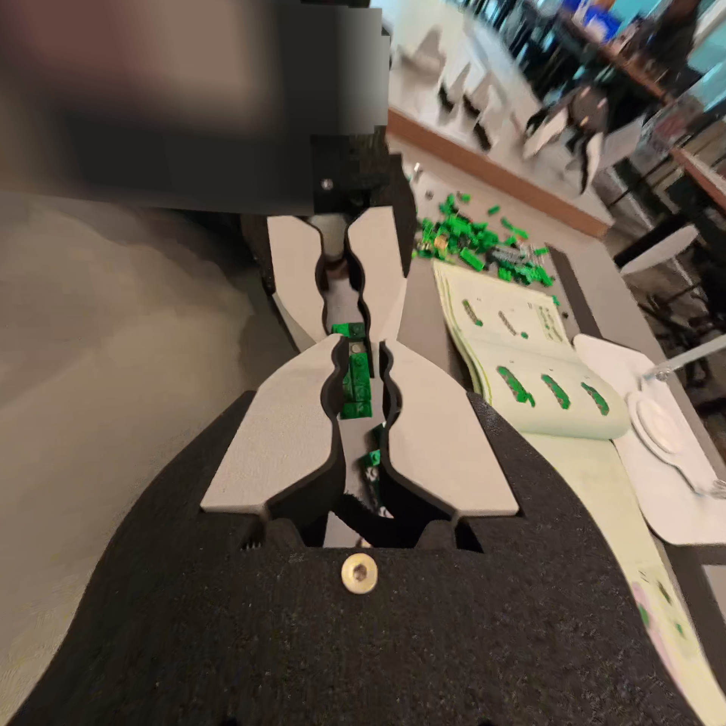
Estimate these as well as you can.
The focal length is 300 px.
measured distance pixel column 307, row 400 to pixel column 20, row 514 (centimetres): 15
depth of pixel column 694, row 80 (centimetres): 244
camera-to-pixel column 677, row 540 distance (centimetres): 28
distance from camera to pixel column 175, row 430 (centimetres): 17
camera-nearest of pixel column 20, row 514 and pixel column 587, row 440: pixel column 20, row 514
